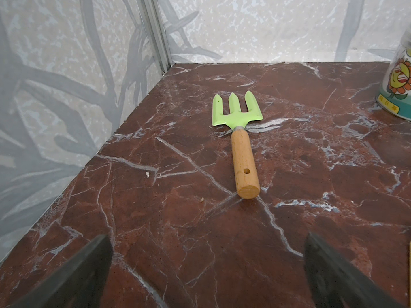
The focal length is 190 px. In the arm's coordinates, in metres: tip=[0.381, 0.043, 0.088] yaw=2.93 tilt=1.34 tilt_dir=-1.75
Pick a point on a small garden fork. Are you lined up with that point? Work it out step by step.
Small garden fork: pixel (240, 142)
Spot straight below the gripper: (221, 291)
Gap right in the picture ≈ 0.033 m
Gap up in the picture ≈ 0.122 m
Picture right, in the arm's axes = (cos(yaw), sin(yaw)) = (cos(2.93), sin(2.93)) = (-0.978, 0.210)
Picture up, in the arm's axes = (-sin(yaw), cos(yaw)) = (-0.210, -0.978)
Move = gap right × picture right + gap up × picture up = 0.033 × (-0.978, 0.210) + 0.122 × (-0.210, -0.978) = (-0.058, -0.112) m
Goal = tip + move = (0.381, 0.043) + (-0.058, -0.112) = (0.323, -0.069) m
Length of the move = √((-0.058)² + (-0.112)²) = 0.126 m
Lined up (within 0.02 m)? 0.126 ≥ 0.02, so no
